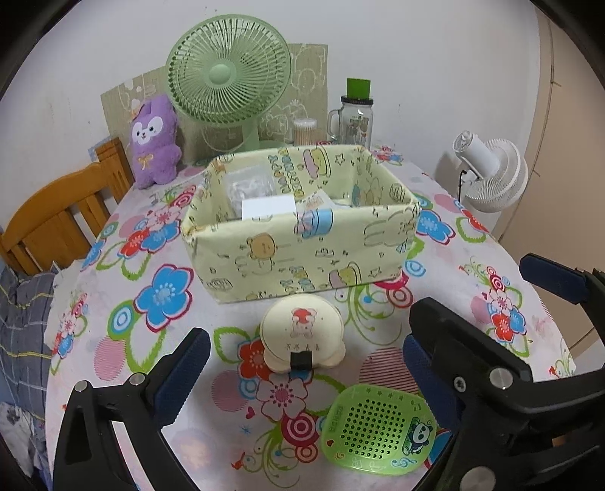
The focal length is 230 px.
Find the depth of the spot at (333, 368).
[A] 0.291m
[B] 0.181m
[B] 0.181m
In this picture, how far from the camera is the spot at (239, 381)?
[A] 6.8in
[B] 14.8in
[A] 6.8in
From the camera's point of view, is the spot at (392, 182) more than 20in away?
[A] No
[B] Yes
[A] No
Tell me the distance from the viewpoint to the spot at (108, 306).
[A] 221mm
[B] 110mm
[A] 221mm
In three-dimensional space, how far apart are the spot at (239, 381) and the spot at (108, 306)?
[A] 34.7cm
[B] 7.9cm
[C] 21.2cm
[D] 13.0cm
[C] 21.2cm
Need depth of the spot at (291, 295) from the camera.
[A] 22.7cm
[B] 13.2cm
[A] 22.7cm
